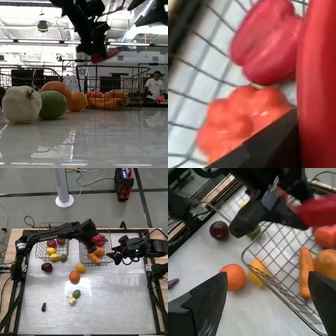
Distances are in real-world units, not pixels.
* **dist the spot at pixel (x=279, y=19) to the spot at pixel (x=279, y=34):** 1.3 cm
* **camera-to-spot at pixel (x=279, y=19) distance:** 24.0 cm
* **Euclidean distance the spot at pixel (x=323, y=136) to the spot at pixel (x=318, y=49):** 2.6 cm
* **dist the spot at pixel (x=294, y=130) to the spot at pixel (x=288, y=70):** 15.9 cm
